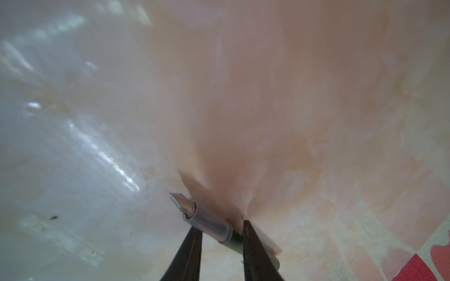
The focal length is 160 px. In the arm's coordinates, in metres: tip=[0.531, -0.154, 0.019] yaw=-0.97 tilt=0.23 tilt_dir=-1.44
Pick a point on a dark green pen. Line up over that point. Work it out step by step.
Dark green pen: at (235, 239)
Where the gripper would land: (220, 228)
Offset right in the image ~ 0.008 m
Offset up in the image ~ -0.004 m
Image right, in the arm's axes = (cos(yaw), sin(yaw)) = (cos(-0.97), sin(-0.97)) = (0.565, -0.825)
Image up, in the arm's axes = (-sin(yaw), cos(yaw)) = (0.825, 0.565)
Move = offset right * image right + offset up * image up = 0.008 * (0.565, -0.825) + (-0.004) * (0.825, 0.565) = (0.001, -0.009) m
New position = tip + move = (0.531, -0.154) + (0.001, -0.009) = (0.532, -0.163) m
Length of the move = sqrt(0.001**2 + (-0.009)**2) = 0.009 m
Lined up before the move (within 0.02 m)? 0.009 < 0.02, so yes
